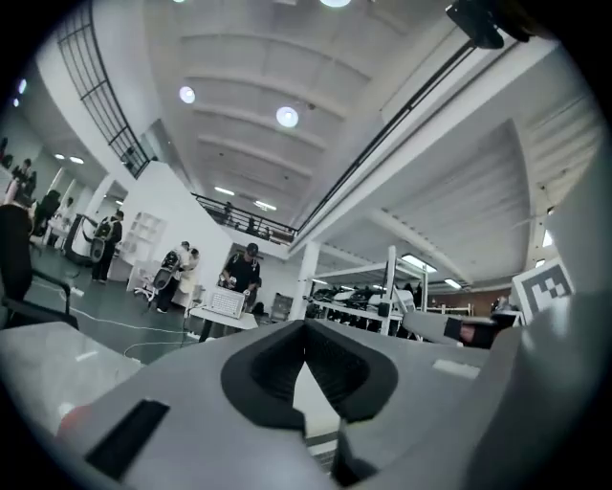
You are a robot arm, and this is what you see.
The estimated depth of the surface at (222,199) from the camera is 5.50 meters.
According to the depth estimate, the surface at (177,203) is 2.84 meters from the camera.
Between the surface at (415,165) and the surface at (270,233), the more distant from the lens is the surface at (270,233).
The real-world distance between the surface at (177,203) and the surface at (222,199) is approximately 2.84 meters.
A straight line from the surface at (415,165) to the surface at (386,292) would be 1.12 meters long.
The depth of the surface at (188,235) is 2.87 meters.
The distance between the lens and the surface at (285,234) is 5.55 meters.
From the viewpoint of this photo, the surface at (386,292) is 1.00 meters away.
